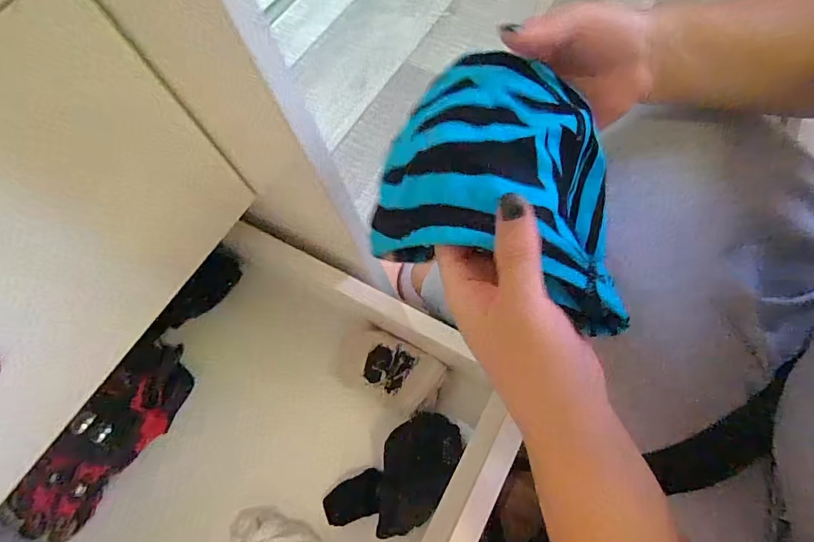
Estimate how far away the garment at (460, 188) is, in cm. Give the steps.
Edges: (460, 58), (623, 330)
True size ≈ 16.6 cm
Apparent size = sqrt((623 - 460)^2 + (330 - 58)^2) = 317 px
Focal length ≈ 440 px
Distance = focal length * true size / apparent size = 440 * 16.6 / 317 = 23.0 cm
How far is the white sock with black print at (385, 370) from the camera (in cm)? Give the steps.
Edges: (341, 346), (438, 394)
True size ≈ 11.8 cm
Apparent size = sqrt((438 - 341)^2 + (394 - 346)^2) = 108 px
Distance = focal length * true size / apparent size = 440 * 11.8 / 108 = 48.1 cm
